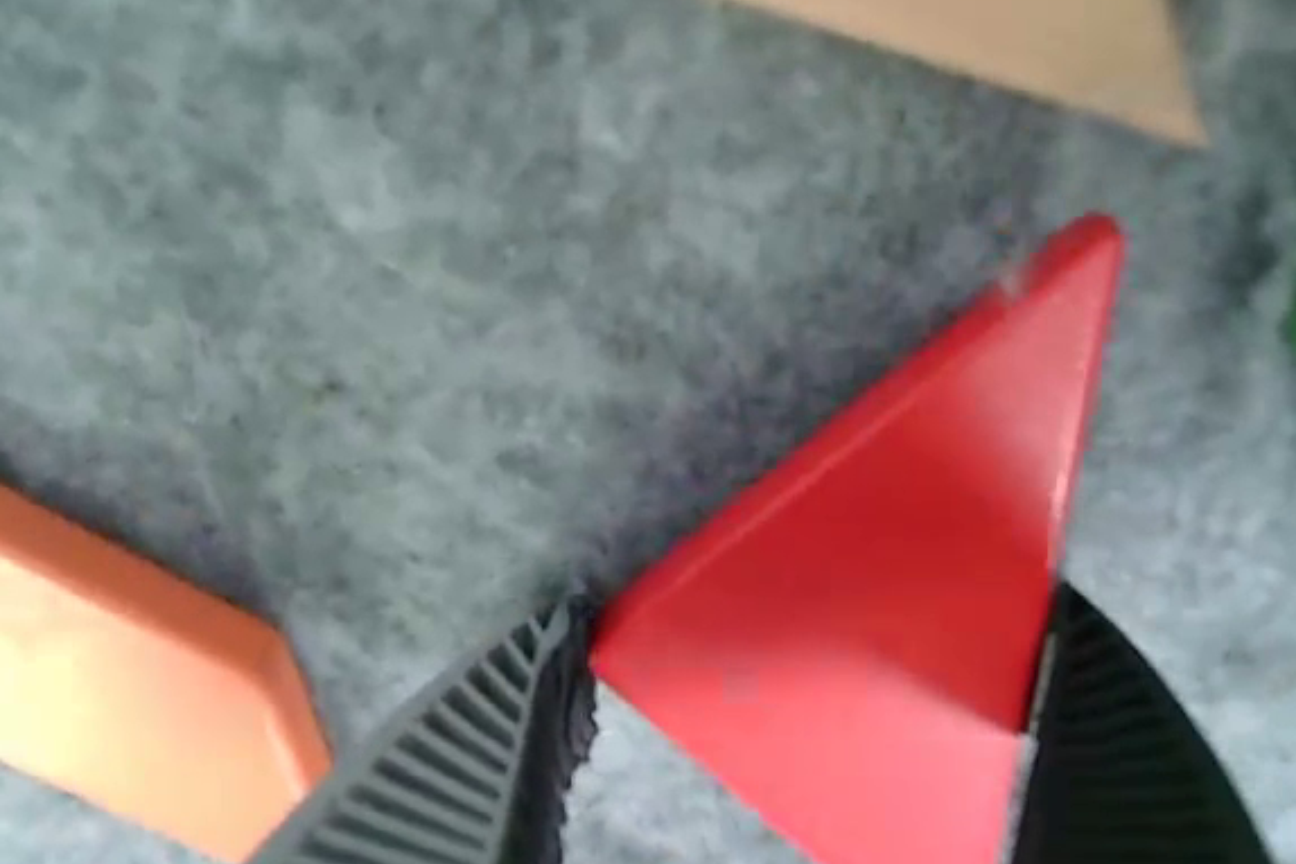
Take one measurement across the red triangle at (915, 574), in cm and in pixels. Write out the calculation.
Physical size ≈ 3.8 cm
Edges: (701, 532), (1047, 601)
Size in the image = √((1047 − 701)² + (601 − 532)²) = 353 px
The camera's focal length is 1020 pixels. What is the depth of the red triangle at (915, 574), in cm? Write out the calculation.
Distance from the camera = focal length × physical size / size in the image = 1020 × 3.8 / 353 = 11.0 cm
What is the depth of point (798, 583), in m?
0.111
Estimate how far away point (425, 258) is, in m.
0.103
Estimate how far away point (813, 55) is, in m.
0.096
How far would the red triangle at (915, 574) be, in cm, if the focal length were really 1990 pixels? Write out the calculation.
Distance from the camera = focal length × physical size / size in the image = 1990 × 3.8 / 353 = 21.4 cm
